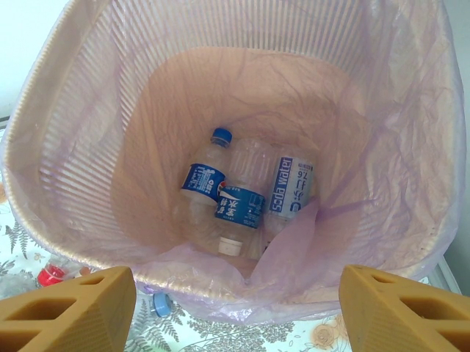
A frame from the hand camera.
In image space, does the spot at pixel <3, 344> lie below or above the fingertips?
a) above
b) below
b
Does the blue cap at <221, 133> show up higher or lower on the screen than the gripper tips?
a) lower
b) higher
b
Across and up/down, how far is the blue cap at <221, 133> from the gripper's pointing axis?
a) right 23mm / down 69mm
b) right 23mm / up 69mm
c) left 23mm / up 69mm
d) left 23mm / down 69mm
d
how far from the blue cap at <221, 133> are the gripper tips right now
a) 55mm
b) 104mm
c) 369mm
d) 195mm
c
